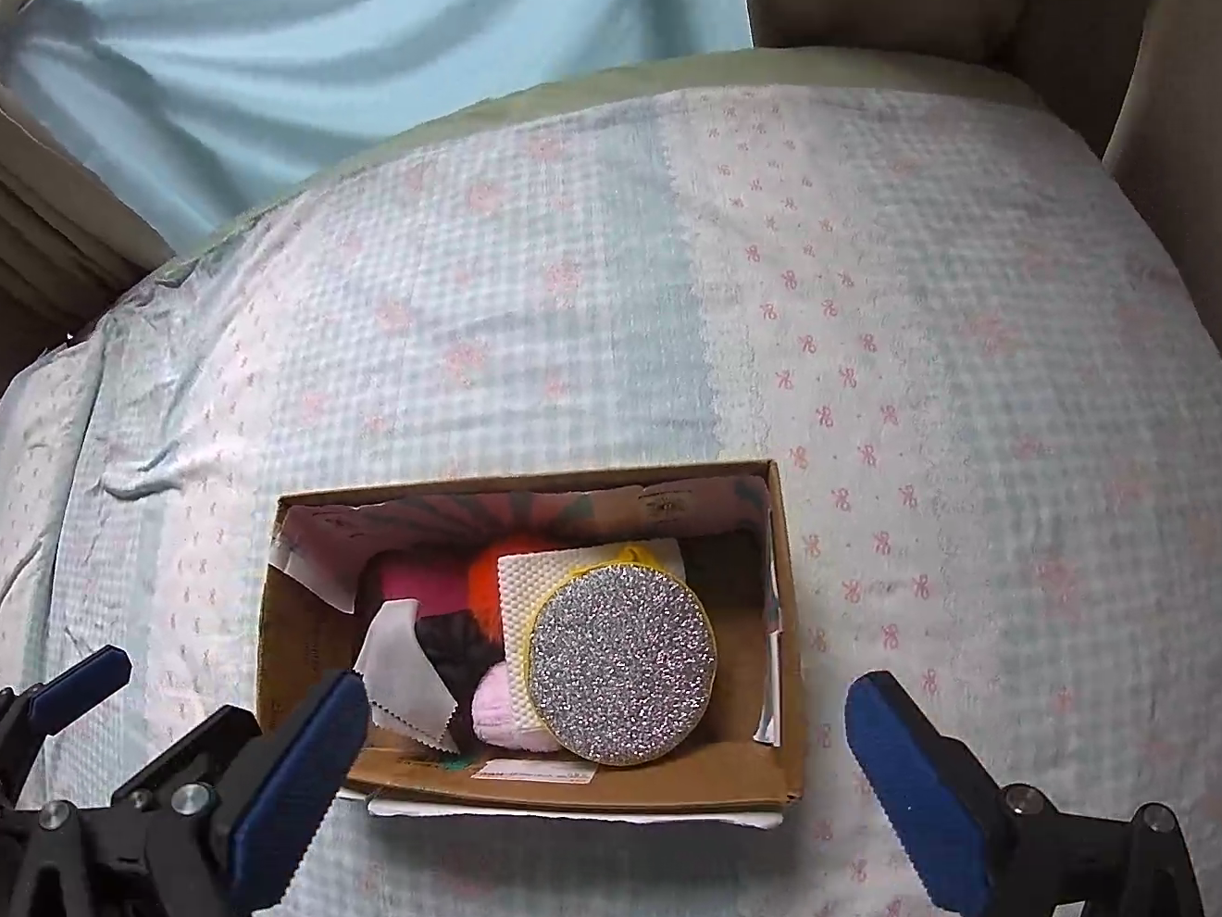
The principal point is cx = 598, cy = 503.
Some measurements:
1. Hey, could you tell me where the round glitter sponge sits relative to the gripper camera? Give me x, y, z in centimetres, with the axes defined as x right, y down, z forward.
0.7, 7.6, 29.2
